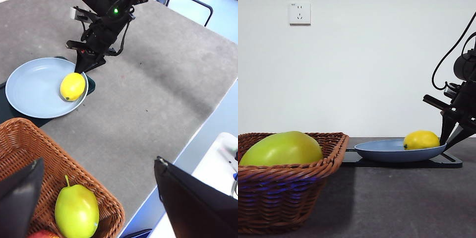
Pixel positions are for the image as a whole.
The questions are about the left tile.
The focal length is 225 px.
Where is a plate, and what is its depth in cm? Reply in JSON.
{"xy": [34, 89], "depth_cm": 58.8}
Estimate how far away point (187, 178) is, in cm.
10.2
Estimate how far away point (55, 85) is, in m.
0.606
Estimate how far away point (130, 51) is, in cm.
73.8
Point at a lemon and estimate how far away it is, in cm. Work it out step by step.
Location: (72, 86)
Endpoints: (64, 98), (80, 74)
Apparent size = sqrt((80 - 64)^2 + (98 - 74)^2) = 29 px
Actual size: about 7.3 cm
Distance = focal length * actual size / apparent size = 225 * 7.3 / 29 = 56.6 cm
